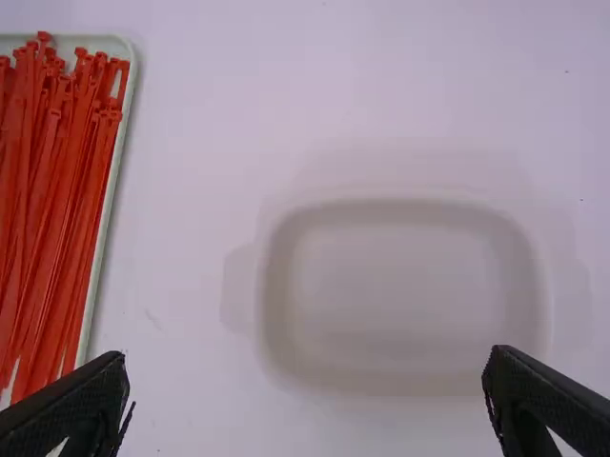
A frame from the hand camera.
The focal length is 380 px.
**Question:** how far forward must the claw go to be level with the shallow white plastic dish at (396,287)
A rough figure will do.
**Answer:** 17 centimetres

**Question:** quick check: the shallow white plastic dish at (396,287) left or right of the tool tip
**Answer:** right

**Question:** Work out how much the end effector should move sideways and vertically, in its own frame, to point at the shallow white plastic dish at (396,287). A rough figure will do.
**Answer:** right by 7 centimetres and down by 9 centimetres

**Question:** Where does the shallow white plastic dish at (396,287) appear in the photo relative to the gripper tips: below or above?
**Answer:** above

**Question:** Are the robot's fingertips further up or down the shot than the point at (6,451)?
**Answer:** up

